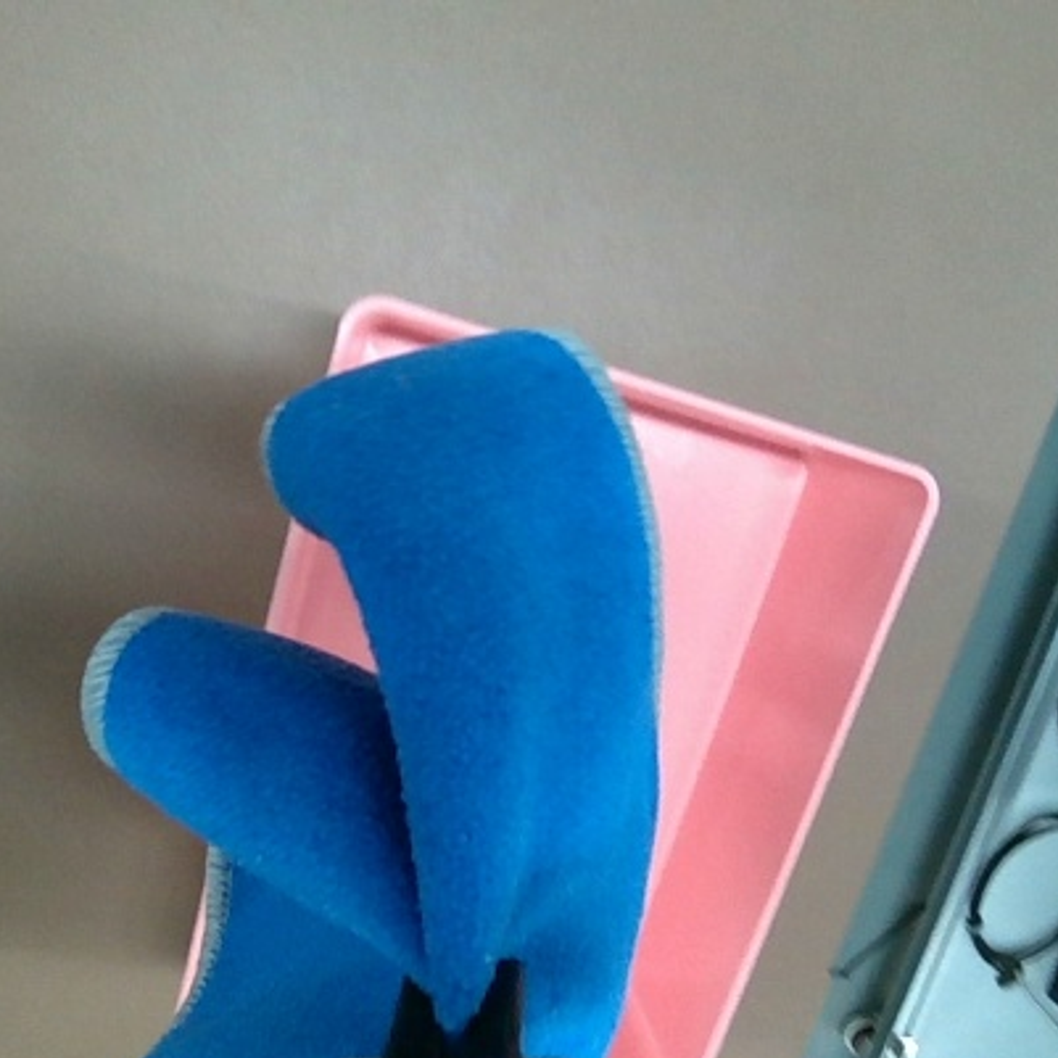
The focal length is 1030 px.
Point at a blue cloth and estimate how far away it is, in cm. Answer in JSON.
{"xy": [431, 819], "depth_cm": 15.8}
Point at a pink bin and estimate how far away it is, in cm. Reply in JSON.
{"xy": [795, 529], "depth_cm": 49.4}
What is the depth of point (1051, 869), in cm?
139.2
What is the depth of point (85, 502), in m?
0.445
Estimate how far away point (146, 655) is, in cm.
18.4
